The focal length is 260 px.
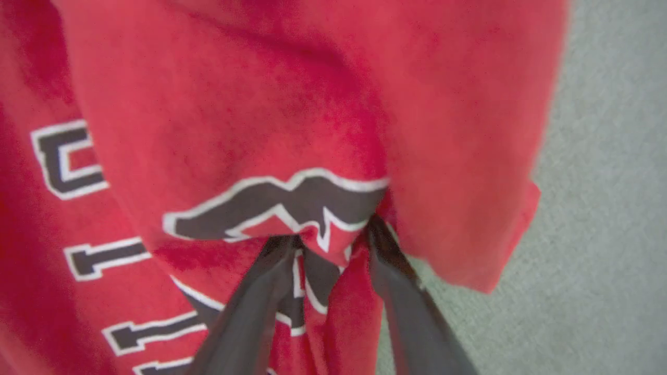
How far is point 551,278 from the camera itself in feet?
0.41

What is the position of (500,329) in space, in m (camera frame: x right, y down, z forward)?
(0.090, 0.076, 0.134)

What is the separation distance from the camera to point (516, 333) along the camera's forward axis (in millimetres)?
136

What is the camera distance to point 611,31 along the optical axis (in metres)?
0.11

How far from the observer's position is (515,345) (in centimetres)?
13.7

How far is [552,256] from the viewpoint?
0.381 ft

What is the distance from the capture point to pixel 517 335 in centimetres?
13.6

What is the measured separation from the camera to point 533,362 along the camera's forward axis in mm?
141

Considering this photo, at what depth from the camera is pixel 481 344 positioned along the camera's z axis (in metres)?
0.13

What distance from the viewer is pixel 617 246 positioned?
4.53 inches
